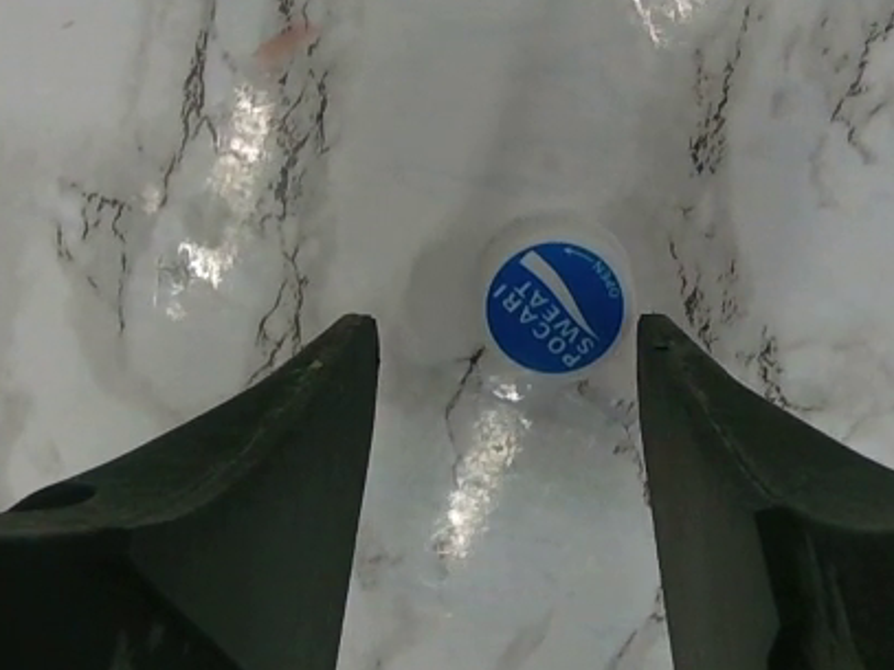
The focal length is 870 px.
Query: Sighting down the gripper, is the blue cap at x=556, y=299 within 0.02 m of that line? (Y/N)
Result: Y
